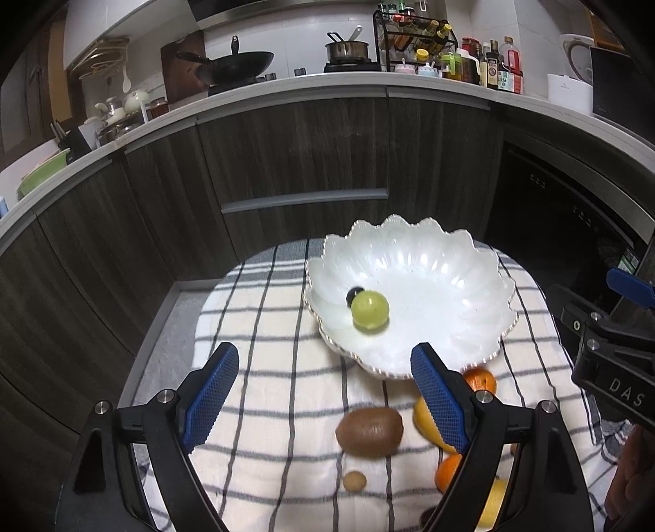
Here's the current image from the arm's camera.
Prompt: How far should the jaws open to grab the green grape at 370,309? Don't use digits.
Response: Forty-eight millimetres.

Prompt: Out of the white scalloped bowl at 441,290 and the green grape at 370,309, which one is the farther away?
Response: The white scalloped bowl.

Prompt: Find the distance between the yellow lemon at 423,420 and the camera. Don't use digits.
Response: Two hundred eight millimetres.

